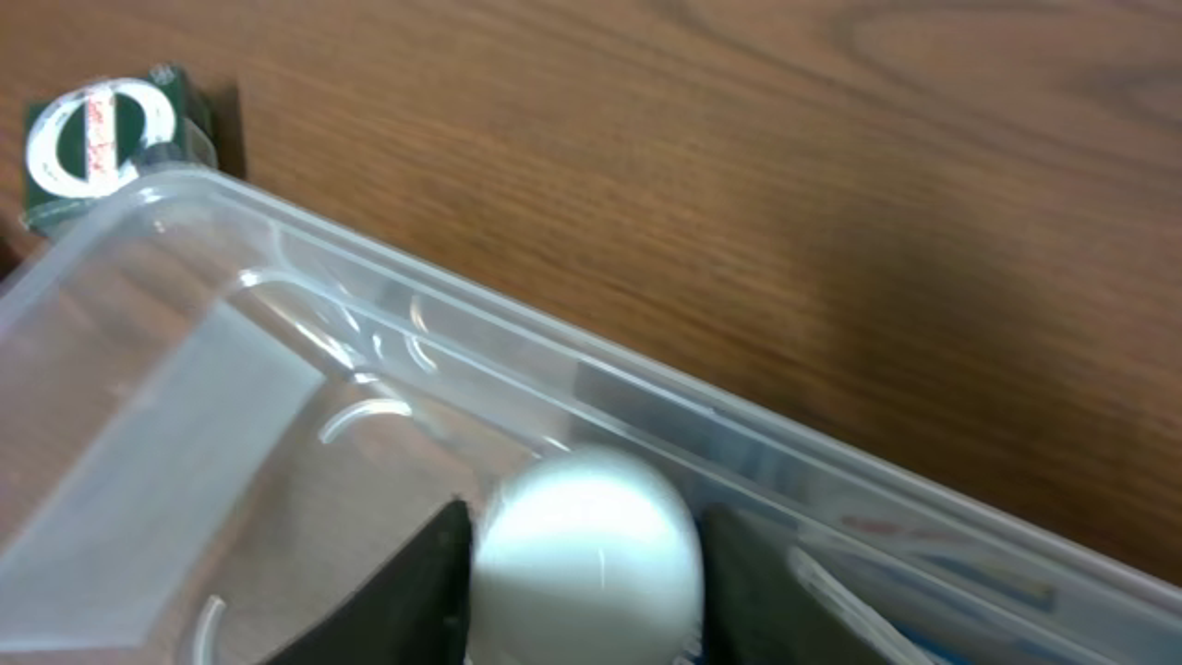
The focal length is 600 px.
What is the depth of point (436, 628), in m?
0.073
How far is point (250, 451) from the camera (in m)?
0.180
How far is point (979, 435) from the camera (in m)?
0.186
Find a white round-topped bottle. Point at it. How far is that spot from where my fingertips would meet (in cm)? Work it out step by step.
Where the fingertips would meet: pixel (584, 550), depth ~ 9.5 cm
White round-topped bottle: pixel (588, 553), depth ~ 7.8 cm
Ahead = object depth - fingertip depth = 7.8 - 9.5 = -1.7 cm
Right of the fingertips ~ 0.1 cm
Down from the fingertips ~ -0.6 cm
Straight-line distance = sqrt(ahead**2 + right**2 + down**2) = sqrt((-1.7)**2 + 0.1**2 + (-0.6)**2) = 1.8 cm
